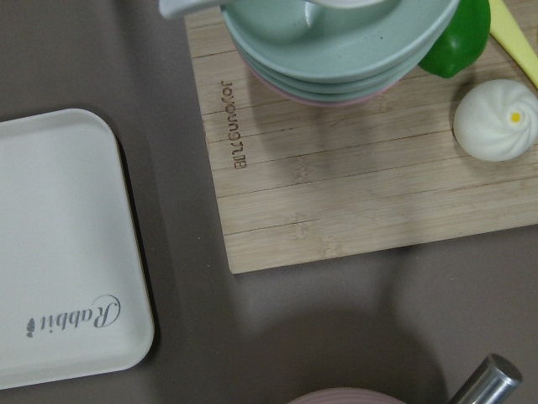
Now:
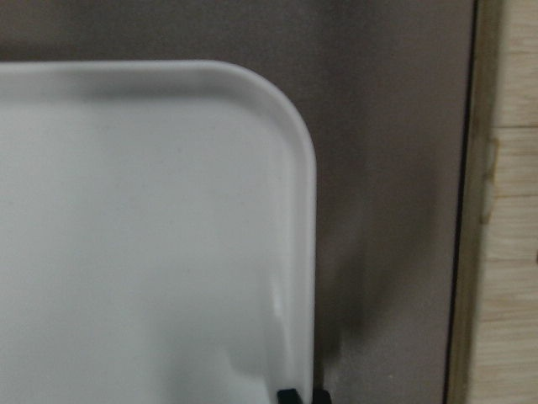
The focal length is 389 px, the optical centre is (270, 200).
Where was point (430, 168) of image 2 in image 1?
[193, 138]
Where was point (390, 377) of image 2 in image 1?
[198, 238]
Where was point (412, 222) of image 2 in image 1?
[191, 162]
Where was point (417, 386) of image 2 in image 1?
[212, 241]
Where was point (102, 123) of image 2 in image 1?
[59, 141]
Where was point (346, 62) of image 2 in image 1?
[148, 101]
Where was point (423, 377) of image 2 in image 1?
[214, 236]
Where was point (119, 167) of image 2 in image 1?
[67, 157]
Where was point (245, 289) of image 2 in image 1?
[124, 203]
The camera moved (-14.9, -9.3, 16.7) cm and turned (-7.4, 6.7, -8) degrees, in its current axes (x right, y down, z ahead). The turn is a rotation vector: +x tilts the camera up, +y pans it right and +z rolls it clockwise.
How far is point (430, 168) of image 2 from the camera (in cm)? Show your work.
Match in image 1: (193, 138)
Lens distortion: small
Without the rotation = (193, 138) rotated by (7.4, -6.7, 8) degrees = (155, 68)
Shift in x = 155 - 430 = -275 px
Pixels from centre = 155 - 270 = -115 px
Depth = (focal length * move right - pixels from centre * move ahead) / shift = (389 * (-14.9) - (-115) * 16.7) / (-275) = (-5796.1 - (-1920.5)) / (-275) = -3875.6 / (-275) = 14.1 cm
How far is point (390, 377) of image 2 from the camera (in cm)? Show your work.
Match in image 1: (198, 238)
Lens distortion: small
Without the rotation = (198, 238) rotated by (7.4, -6.7, 8) degrees = (149, 174)
Shift in x = 149 - 390 = -241 px
Pixels from centre = 149 - 270 = -121 px
Depth = (focal length * move right - pixels from centre * move ahead) / shift = (389 * (-14.9) - (-121) * 16.7) / (-241) = (-5796.1 - (-2020.7)) / (-241) = -3775.4 / (-241) = 15.7 cm
